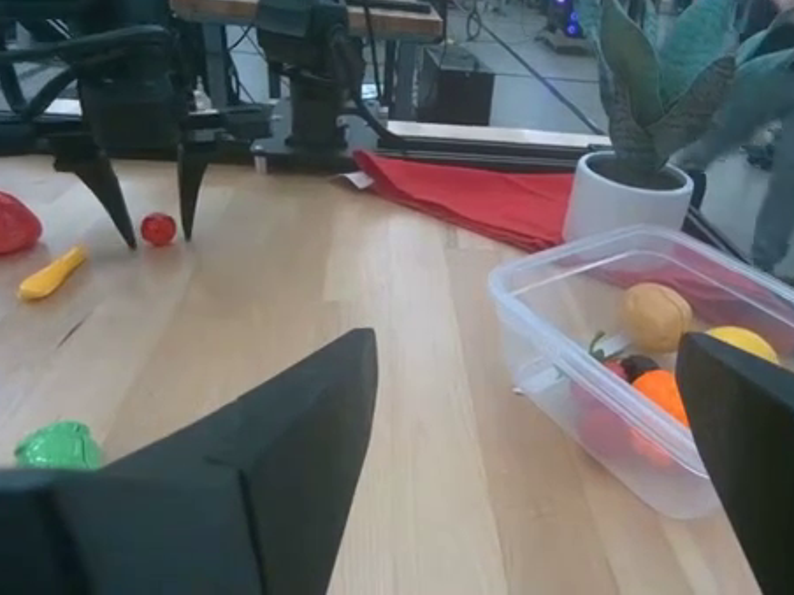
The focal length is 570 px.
**How much further along its pointing direction must the tool tip go to reach the level of the yellow fruit at (654, 306) in inches? No need to be exact.**
10

**How much further along its pointing direction must the tool tip go to reach the level of the small red ball in inches? No need to be exact.**
13

**Which side would I find the yellow fruit at (654, 306) on relative to my fingers, left or right?**
right

**I need to center on the small red ball. Shift left or right?**
left

